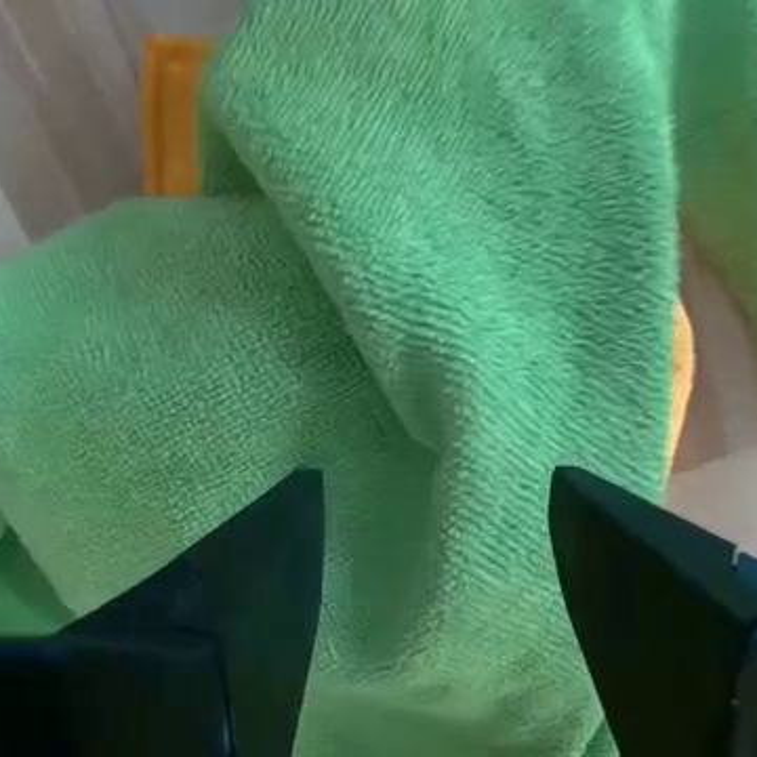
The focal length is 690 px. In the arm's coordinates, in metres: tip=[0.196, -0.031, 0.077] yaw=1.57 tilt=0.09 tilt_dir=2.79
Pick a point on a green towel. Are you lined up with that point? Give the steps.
Green towel: at (423, 453)
Where the gripper would land: (435, 449)
Gap right in the image ≈ -0.001 m
Gap up in the image ≈ -0.004 m
Image right, in the arm's axes = (cos(yaw), sin(yaw)) = (cos(1.57), sin(1.57)) = (0.001, 1.000)
Image up, in the arm's axes = (-sin(yaw), cos(yaw)) = (-1.000, 0.001)
Move = gap right × image right + gap up × image up = -0.001 × (0.001, 1.000) + (-0.004) × (-1.000, 0.001) = (0.004, -0.001) m
Goal = tip + move = (0.196, -0.031) + (0.004, -0.001) = (0.200, -0.032) m
Length of the move = √(0.004² + (-0.001)²) = 0.004 m
Lined up (within 0.02 m)? 0.004 < 0.02, so yes
